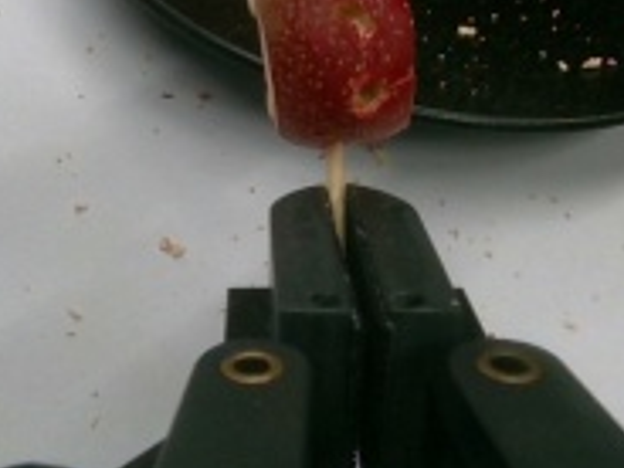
Let me know the depth of pixel 59,320.

The depth is 0.141m.

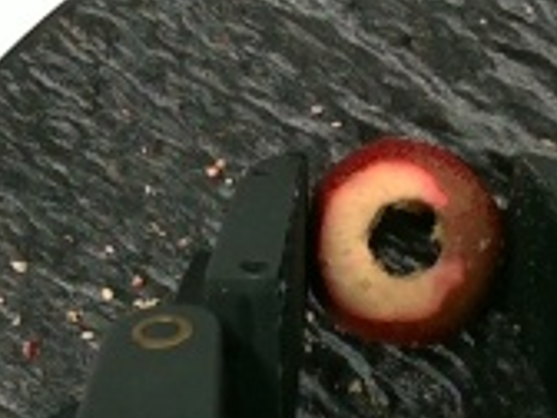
Let me know the depth of pixel 432,8.

The depth is 0.110m.

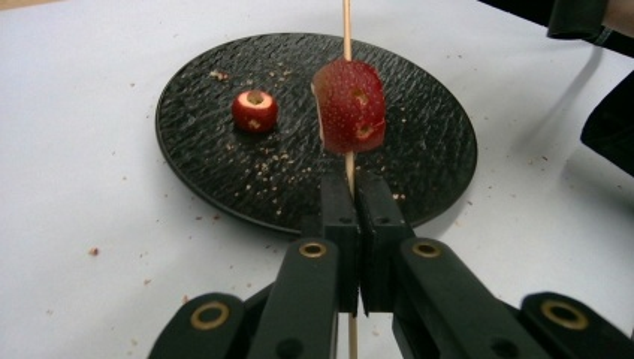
Let me know the depth of pixel 266,259.

The depth is 0.165m.

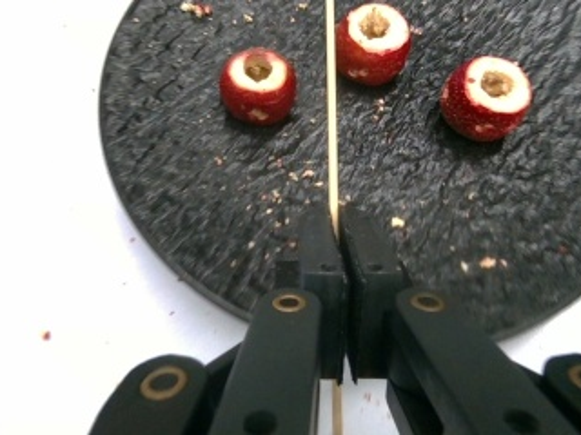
Let me know the depth of the cored red fruit near 256,86.

The depth is 0.143m.

